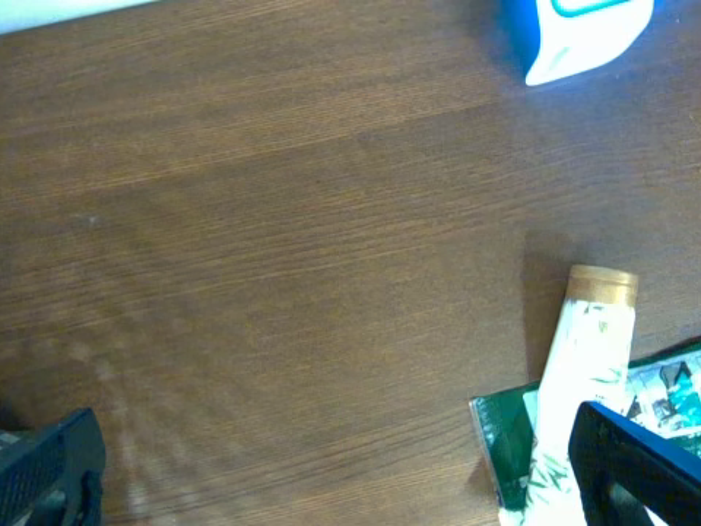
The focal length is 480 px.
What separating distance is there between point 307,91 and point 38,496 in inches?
14.73

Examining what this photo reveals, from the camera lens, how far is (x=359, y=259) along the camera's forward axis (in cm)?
39.3

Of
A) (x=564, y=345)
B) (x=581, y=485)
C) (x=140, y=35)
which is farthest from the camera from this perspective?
(x=140, y=35)

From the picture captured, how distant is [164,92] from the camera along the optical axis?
0.395 m

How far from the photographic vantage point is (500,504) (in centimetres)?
38.5

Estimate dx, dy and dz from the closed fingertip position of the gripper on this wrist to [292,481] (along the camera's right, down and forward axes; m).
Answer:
(-0.043, 0.142, 0.283)

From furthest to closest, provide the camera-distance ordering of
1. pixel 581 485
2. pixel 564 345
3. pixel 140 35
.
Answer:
1. pixel 140 35
2. pixel 564 345
3. pixel 581 485

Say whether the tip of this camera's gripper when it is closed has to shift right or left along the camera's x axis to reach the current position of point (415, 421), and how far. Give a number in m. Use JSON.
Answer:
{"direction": "right", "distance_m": 0.056}

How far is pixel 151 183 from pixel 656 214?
1.404ft

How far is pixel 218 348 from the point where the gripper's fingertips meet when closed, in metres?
0.308

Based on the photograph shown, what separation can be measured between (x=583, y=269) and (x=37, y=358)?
450mm

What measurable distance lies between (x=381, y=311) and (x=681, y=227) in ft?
0.877

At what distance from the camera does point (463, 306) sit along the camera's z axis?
1.295 feet

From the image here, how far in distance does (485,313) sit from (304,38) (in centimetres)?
27.8

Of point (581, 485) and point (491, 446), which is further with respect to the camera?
point (491, 446)

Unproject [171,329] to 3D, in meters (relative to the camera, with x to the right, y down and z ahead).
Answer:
(-0.146, 0.054, 0.382)

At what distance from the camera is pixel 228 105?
39.7 centimetres

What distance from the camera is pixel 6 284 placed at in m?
0.379

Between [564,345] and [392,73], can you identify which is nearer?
[564,345]

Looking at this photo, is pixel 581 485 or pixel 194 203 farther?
pixel 194 203

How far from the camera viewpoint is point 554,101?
0.410m

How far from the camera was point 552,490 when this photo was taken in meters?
0.387

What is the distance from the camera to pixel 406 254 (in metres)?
0.395

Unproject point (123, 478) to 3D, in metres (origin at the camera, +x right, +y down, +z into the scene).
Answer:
(-0.182, 0.172, 0.372)

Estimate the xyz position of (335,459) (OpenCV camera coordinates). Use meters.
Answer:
(-0.012, 0.158, 0.381)

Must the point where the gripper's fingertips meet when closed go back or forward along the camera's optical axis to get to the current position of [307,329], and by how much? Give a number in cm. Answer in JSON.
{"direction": "forward", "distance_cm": 29.2}

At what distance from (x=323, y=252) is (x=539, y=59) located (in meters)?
0.226
